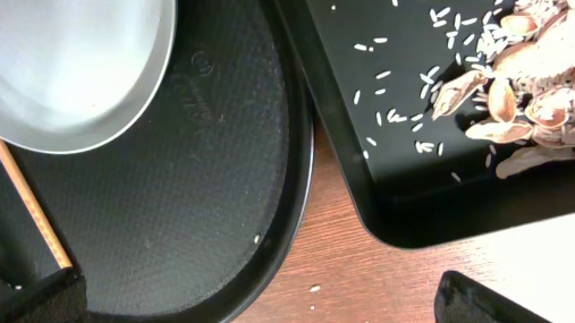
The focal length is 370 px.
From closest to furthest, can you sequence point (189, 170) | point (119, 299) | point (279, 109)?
1. point (279, 109)
2. point (189, 170)
3. point (119, 299)

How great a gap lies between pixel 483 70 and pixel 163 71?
0.172m

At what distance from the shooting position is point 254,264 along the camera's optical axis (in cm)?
24.8

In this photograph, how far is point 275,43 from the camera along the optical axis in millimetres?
203

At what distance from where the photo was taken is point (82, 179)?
25.3 centimetres

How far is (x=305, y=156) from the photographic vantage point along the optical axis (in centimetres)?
20.4

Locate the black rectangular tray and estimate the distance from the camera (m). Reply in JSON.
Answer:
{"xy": [375, 178], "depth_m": 0.220}

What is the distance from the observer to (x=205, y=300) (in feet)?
0.880

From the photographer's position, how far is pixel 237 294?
9.86 inches

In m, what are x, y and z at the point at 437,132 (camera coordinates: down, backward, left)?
(-0.016, -0.207, -0.081)

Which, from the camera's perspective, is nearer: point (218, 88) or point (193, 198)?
point (218, 88)

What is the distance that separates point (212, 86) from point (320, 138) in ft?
0.233

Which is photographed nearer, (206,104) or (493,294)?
(493,294)

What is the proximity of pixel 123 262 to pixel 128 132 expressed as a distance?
0.344 feet

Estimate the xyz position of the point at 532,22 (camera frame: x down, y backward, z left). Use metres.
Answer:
(-0.066, -0.181, -0.116)

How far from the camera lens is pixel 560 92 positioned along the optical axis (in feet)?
0.615

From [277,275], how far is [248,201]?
59mm

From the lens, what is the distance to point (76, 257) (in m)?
0.278
